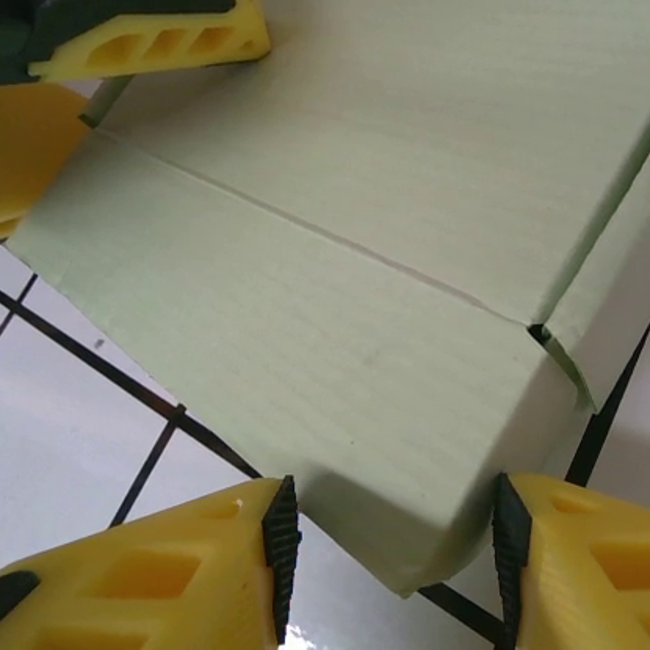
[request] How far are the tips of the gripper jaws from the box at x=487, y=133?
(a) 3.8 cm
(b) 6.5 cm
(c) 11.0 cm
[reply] (b)
